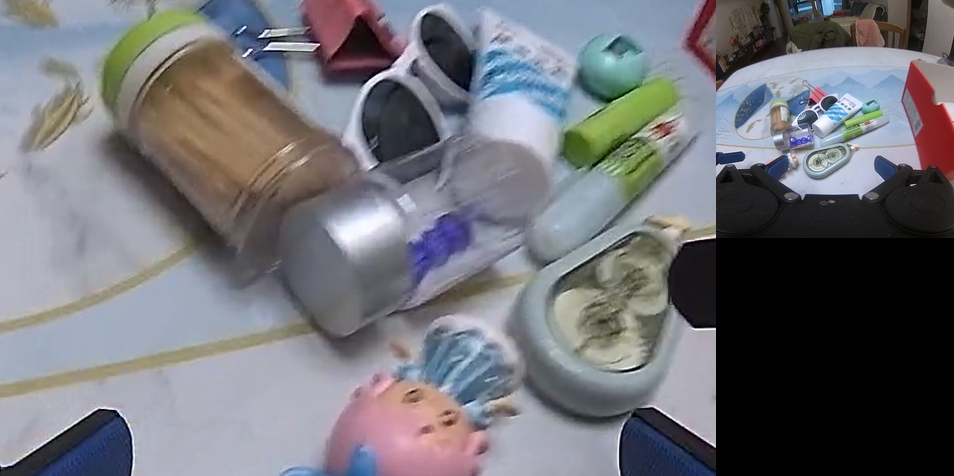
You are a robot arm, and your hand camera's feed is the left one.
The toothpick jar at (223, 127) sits 213 millimetres from the camera.
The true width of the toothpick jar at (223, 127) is 43 millimetres.
